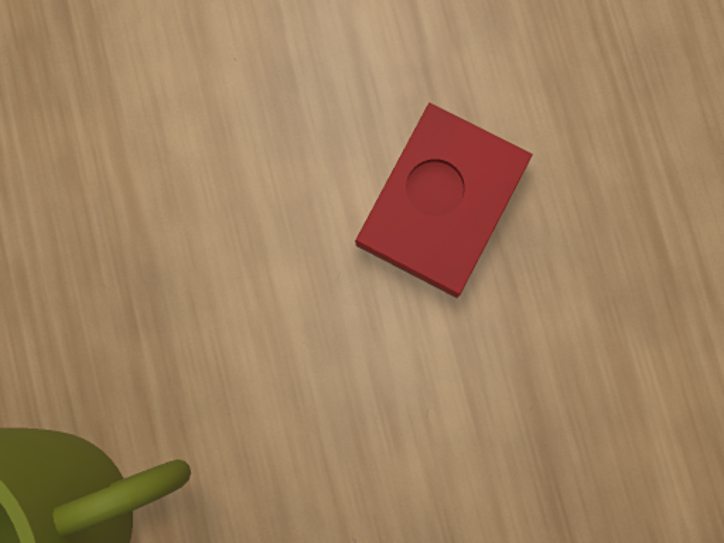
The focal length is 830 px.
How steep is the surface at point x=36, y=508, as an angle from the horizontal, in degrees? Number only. 90
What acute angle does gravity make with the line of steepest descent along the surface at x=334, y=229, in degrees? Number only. 90
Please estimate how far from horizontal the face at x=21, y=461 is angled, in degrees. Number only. 89
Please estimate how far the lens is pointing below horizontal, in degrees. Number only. 83
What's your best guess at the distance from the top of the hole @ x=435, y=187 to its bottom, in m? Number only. 0.005
